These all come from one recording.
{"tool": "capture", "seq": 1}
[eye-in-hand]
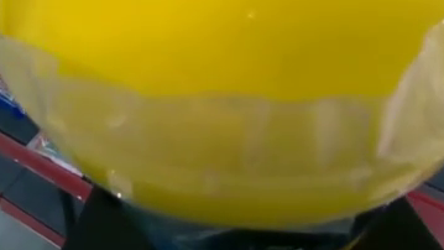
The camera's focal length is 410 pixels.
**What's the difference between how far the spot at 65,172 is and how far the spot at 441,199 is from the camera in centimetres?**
The front-to-back separation from the spot at 441,199 back to the spot at 65,172 is 43.6 cm.

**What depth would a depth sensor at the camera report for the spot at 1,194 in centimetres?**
The distance from the camera to the spot at 1,194 is 110.0 cm.

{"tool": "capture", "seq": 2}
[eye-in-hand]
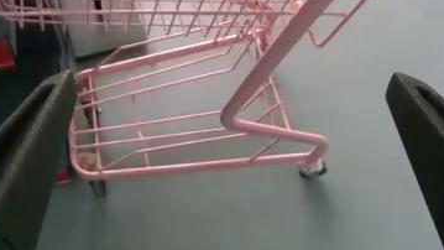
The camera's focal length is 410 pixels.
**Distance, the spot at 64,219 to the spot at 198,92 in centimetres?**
The real-world distance between the spot at 64,219 and the spot at 198,92 is approximately 49.0 cm.

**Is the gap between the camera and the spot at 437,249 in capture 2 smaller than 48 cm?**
no

